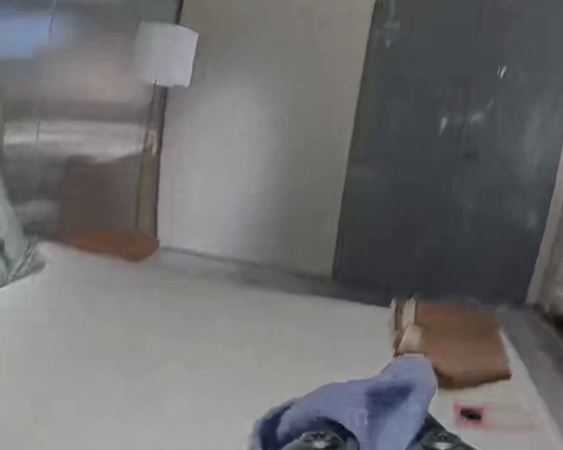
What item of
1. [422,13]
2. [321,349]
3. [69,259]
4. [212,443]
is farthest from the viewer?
[422,13]

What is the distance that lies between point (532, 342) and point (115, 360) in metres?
2.21

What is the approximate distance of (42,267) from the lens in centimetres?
118.5

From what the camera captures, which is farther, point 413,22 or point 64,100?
point 413,22

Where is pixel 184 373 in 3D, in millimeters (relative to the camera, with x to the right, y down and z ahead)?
(-207, 291, 776)

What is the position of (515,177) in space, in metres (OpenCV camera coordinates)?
(1.561, -0.343, 2.380)

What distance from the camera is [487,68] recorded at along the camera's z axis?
228.1cm

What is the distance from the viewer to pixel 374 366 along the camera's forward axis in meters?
0.84

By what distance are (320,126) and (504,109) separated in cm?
124.6

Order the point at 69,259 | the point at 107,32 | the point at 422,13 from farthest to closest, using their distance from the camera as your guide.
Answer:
the point at 422,13 → the point at 107,32 → the point at 69,259

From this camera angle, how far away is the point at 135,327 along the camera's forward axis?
922mm

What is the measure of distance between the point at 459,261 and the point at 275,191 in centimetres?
137.5

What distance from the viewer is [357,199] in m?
2.69

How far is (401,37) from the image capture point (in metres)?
2.39

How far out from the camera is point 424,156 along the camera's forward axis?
2.52m

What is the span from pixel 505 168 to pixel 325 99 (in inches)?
51.39

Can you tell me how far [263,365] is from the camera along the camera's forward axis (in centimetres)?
82.7

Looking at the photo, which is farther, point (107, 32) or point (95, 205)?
point (95, 205)

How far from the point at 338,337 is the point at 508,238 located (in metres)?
2.10

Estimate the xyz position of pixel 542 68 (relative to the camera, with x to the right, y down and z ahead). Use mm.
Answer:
(1685, -1097, 2171)

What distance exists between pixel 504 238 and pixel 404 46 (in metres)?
1.50

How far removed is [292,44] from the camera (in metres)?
2.56

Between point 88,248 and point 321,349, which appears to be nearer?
point 321,349
